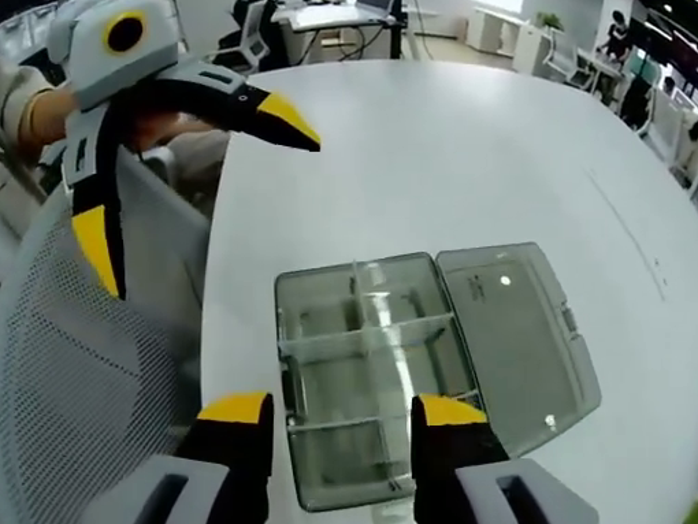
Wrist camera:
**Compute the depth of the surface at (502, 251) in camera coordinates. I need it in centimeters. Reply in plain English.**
The z-distance from the camera to the surface at (502, 251) is 22.7cm.

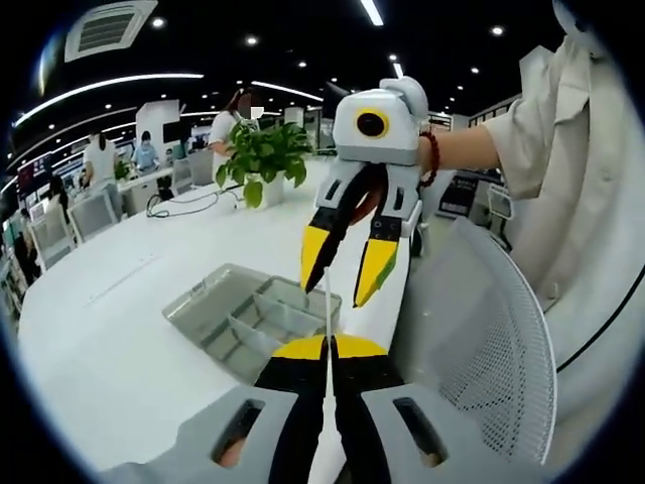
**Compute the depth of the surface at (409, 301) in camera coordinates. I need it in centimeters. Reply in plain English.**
The z-distance from the camera to the surface at (409, 301) is 32.9cm.

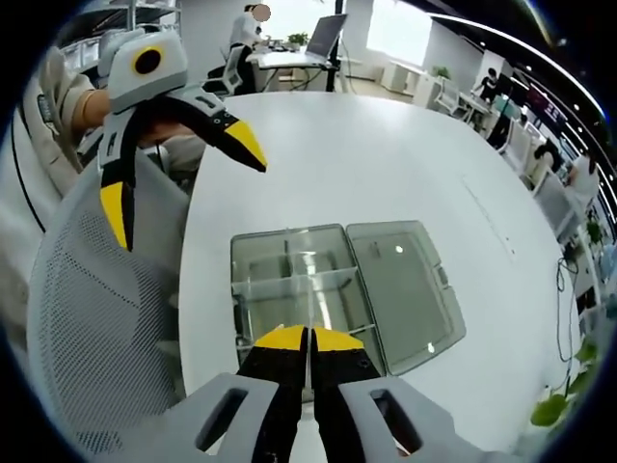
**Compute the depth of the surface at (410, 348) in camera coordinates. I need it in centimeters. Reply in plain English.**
The z-distance from the camera to the surface at (410, 348) is 15.7cm.

